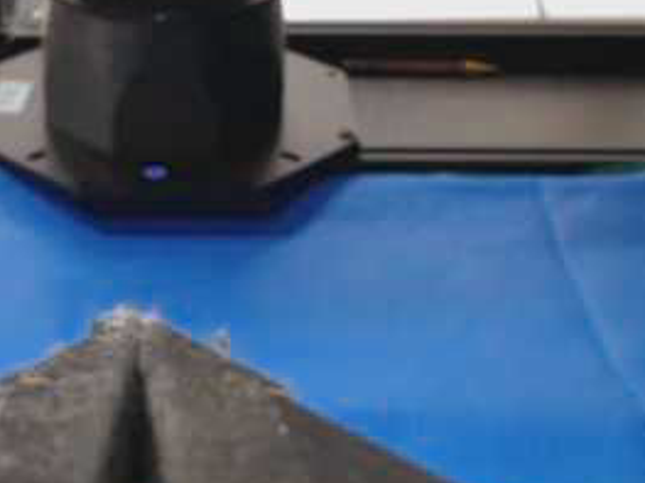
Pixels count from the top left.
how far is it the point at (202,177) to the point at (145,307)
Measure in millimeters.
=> roughly 91 millimeters
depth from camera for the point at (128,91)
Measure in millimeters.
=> Close to 742 millimeters.
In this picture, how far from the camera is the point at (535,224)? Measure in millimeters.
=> Looks like 753 millimeters.
